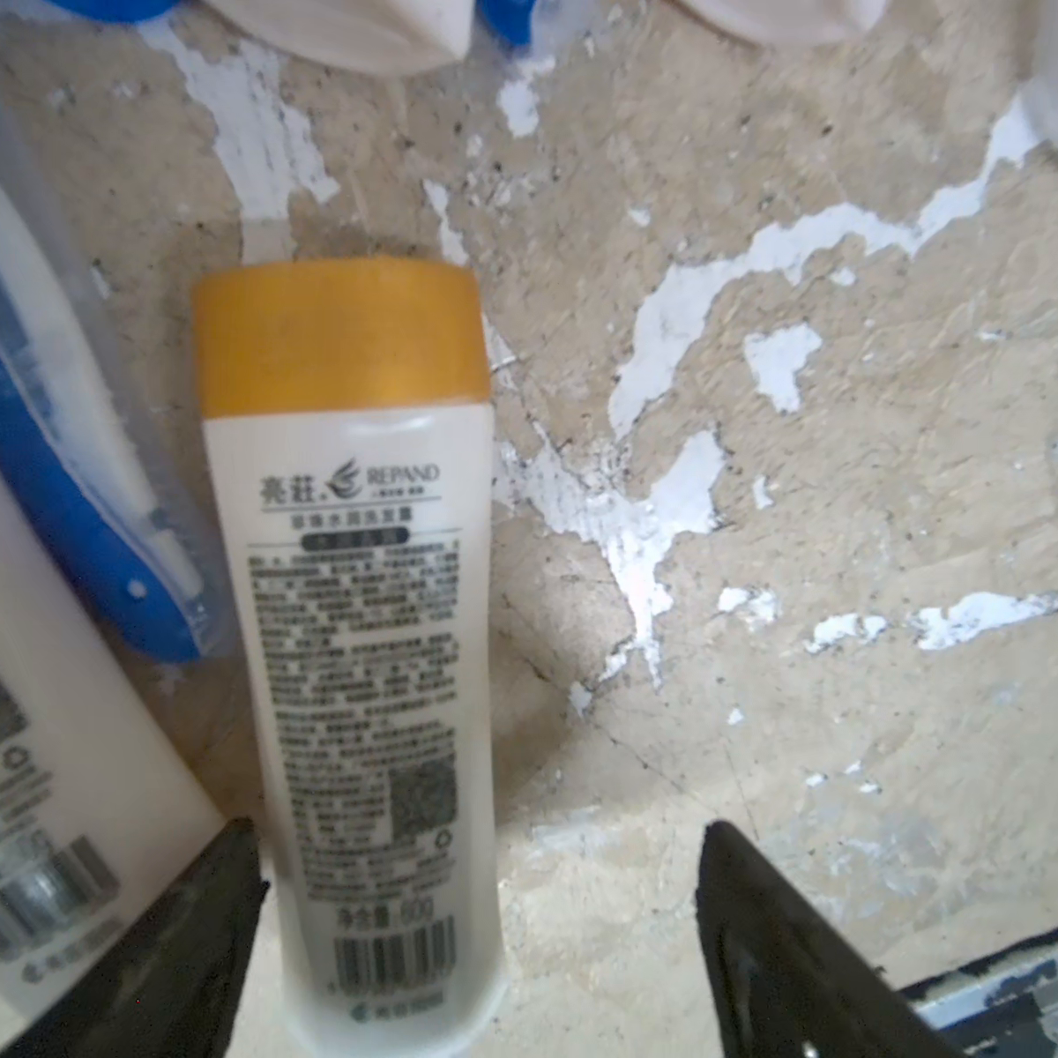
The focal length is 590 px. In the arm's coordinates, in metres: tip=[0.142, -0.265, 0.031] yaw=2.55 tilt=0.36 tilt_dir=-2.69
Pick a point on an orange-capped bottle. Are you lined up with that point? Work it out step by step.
Orange-capped bottle: at (361, 596)
Spot straight below the gripper: (479, 859)
Gap right in the picture ~ -0.017 m
Gap up in the picture ~ 0.043 m
Picture right, in the arm's axes = (cos(yaw), sin(yaw)) = (cos(2.55), sin(2.55)) = (-0.830, 0.558)
Picture up, in the arm's axes = (-sin(yaw), cos(yaw)) = (-0.558, -0.830)
Move = gap right * picture right + gap up * picture up = -0.017 * (-0.830, 0.558) + 0.043 * (-0.558, -0.830) = (-0.010, -0.045) m
Target = tip + move = (0.142, -0.265) + (-0.010, -0.045) = (0.132, -0.310) m
Length of the move = sqrt((-0.010)**2 + (-0.045)**2) = 0.046 m
Lined up (within 0.02 m)? 0.046 >= 0.02, so no
